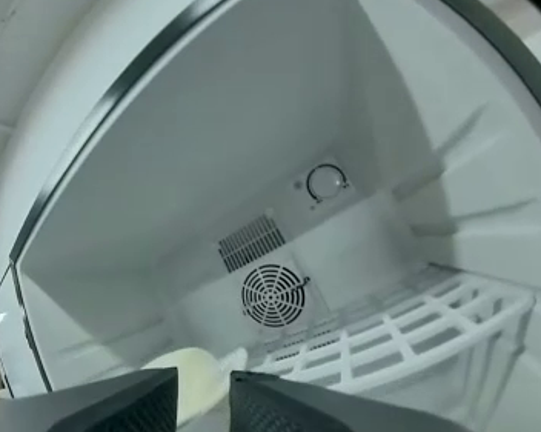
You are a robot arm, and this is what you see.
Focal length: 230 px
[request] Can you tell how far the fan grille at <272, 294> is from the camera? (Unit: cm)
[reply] 28.3 cm
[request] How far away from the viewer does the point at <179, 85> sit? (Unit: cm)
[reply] 12.6 cm
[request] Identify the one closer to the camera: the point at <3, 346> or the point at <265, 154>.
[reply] the point at <265, 154>
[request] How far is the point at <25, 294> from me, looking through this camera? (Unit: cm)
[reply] 14.7 cm
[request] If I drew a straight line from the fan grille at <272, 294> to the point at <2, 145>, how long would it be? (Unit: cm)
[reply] 274.5 cm
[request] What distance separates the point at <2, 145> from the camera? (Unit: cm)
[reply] 126.0 cm
